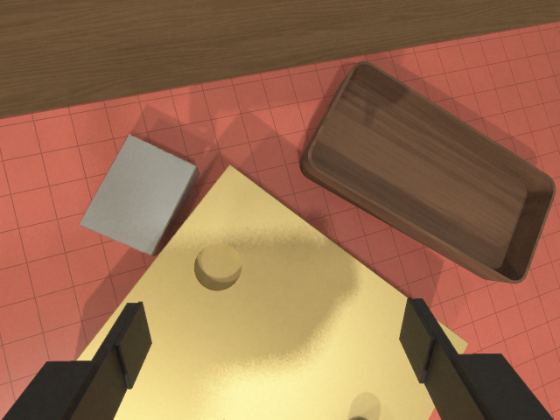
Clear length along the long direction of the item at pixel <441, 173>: 7.0 in
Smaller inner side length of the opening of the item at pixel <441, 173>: 3.3 in
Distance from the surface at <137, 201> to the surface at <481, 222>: 9.9 in
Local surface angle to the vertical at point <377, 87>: 1 deg
